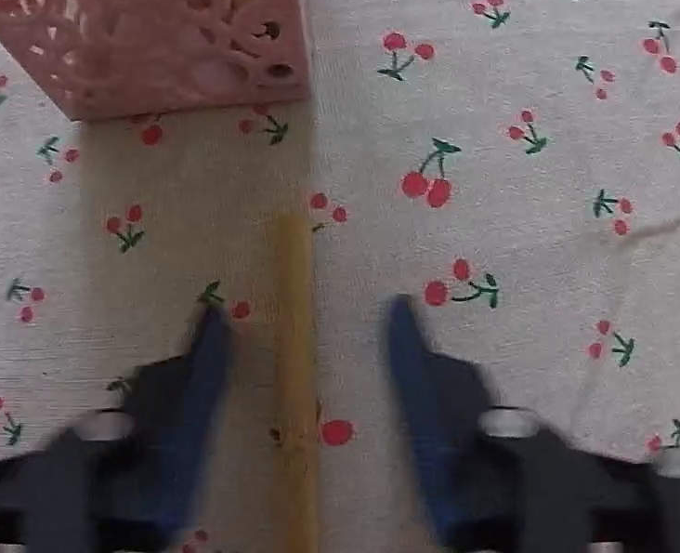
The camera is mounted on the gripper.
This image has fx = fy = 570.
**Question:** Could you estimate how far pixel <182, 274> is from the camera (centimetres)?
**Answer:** Around 13.5 cm.

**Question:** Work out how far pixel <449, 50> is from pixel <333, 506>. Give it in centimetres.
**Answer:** Around 12.0 cm.

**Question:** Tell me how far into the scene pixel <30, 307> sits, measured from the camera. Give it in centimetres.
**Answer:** Around 13.4 cm.

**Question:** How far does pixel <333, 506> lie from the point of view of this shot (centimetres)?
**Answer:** Around 12.3 cm.

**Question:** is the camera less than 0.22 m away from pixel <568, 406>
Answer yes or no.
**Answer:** Yes.

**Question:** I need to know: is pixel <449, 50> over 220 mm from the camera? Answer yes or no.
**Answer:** No.

